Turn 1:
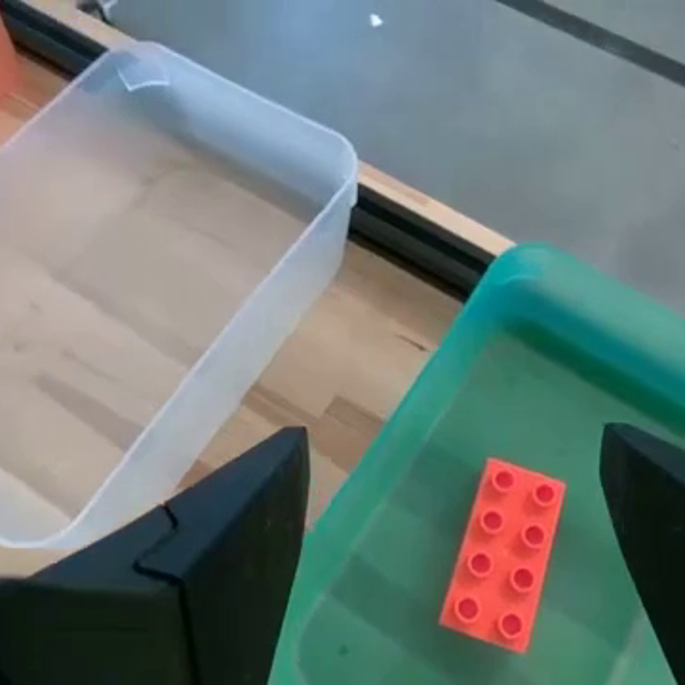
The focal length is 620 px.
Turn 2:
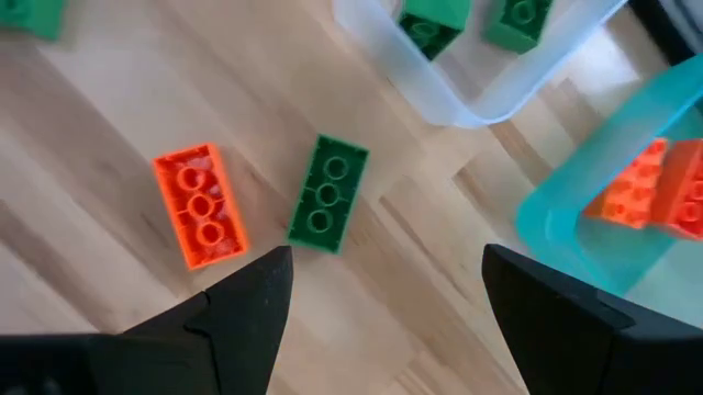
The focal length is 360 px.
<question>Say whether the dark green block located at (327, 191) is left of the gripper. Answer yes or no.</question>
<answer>yes</answer>
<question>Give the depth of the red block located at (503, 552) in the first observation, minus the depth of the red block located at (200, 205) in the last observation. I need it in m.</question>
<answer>0.031 meters</answer>
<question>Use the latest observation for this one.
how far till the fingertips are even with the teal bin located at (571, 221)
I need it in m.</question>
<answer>roughly 0.077 meters</answer>
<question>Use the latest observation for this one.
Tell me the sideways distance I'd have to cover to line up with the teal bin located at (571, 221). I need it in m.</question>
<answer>right by 0.104 meters</answer>
